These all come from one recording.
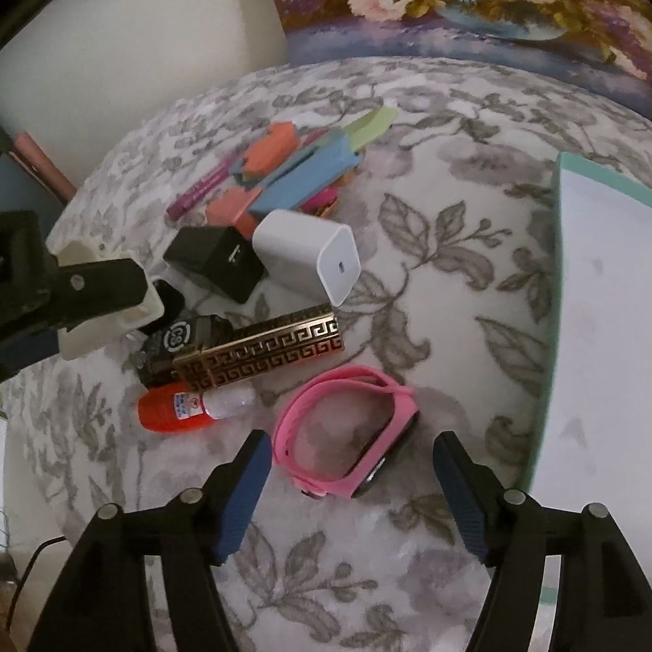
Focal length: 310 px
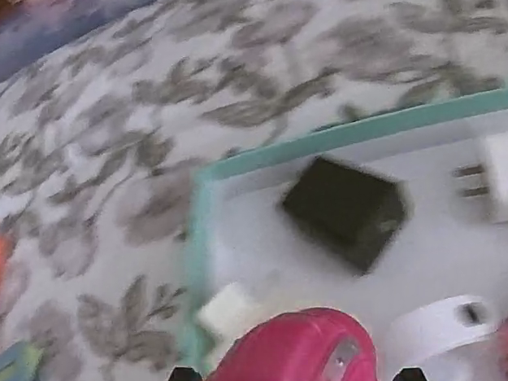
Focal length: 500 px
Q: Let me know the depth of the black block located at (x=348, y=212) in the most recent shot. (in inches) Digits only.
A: 9.0
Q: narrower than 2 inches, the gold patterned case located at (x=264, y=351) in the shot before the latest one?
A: yes
